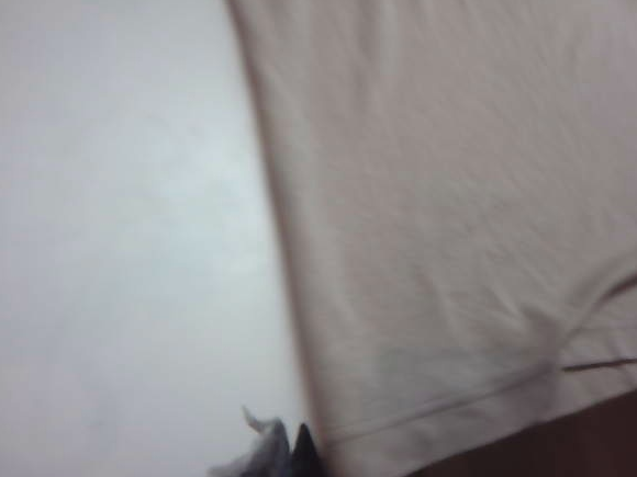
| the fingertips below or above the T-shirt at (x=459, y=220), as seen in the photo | Below. |
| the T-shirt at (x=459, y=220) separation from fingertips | 218 mm. |
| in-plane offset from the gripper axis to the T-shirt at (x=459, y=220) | 79 mm to the right, 51 mm down. |
